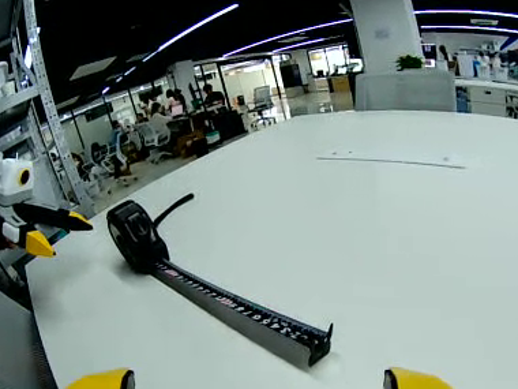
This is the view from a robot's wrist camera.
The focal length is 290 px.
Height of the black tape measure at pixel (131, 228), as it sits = 0.075 metres
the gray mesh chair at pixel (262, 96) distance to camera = 5.331 metres
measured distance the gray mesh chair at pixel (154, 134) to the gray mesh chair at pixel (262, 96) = 2.264 metres
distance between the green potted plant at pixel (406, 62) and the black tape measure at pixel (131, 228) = 3.675 metres
